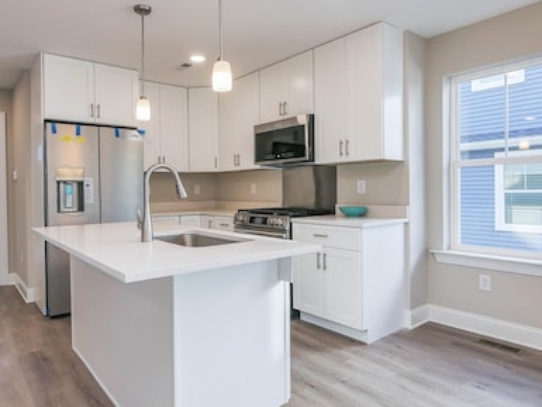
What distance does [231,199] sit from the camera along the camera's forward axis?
5.23 metres

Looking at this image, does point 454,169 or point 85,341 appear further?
point 454,169

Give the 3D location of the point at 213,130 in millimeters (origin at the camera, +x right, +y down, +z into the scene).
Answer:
(-726, -899, 4833)

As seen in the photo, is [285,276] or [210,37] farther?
[210,37]

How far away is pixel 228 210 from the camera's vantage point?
5.13 m

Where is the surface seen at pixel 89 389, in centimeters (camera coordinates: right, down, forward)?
(-108, 110, 226)

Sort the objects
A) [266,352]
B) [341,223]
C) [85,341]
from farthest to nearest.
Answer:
[341,223] > [85,341] > [266,352]

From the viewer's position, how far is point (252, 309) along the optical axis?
71.5 inches

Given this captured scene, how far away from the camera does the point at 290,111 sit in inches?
154

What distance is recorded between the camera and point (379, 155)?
3.22m

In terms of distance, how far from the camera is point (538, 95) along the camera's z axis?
10.2 ft

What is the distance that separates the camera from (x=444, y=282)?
11.6 ft

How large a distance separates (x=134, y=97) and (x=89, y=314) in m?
2.44

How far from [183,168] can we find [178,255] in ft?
10.8

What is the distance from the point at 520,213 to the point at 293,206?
1953 mm

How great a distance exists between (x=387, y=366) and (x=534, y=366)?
0.93 meters

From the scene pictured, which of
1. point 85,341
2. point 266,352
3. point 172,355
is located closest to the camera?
point 172,355

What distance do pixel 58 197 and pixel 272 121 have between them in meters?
2.20

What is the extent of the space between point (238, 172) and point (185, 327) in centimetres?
365

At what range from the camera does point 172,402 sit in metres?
1.56

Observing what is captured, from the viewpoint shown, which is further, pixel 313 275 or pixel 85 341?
pixel 313 275

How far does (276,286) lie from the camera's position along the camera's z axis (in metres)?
1.92

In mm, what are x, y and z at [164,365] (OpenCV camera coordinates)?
(-445, 666, 1608)
